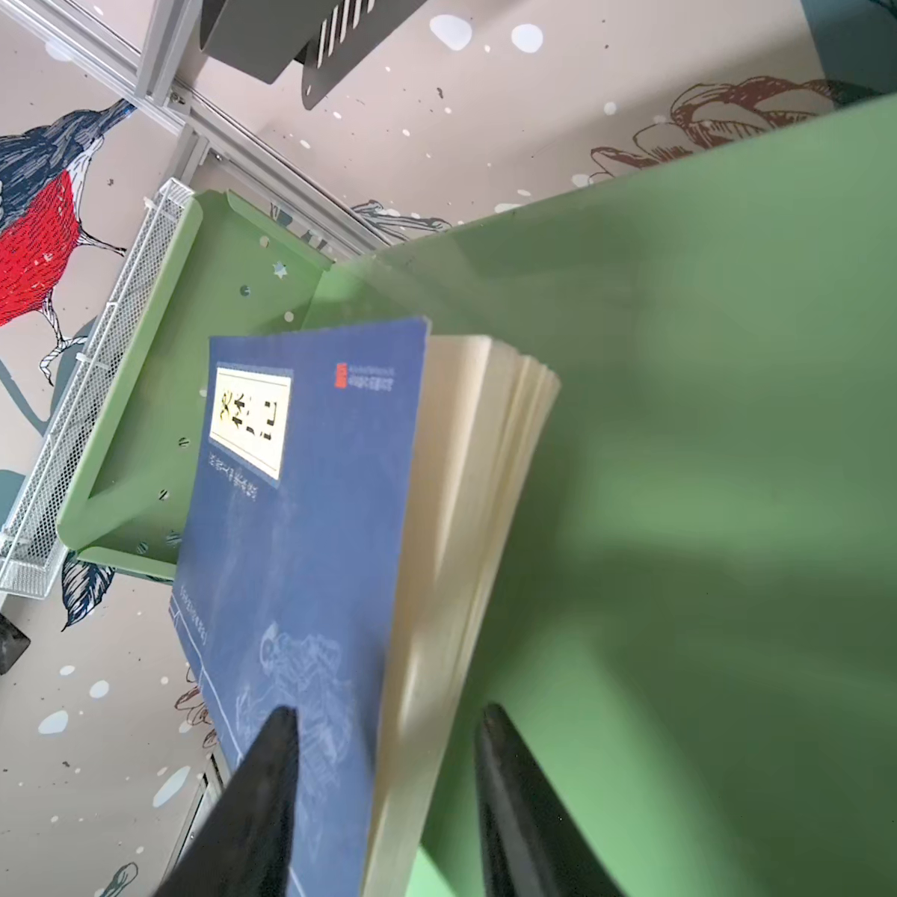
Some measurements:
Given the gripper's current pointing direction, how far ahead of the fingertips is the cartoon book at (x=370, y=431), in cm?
5.5 cm
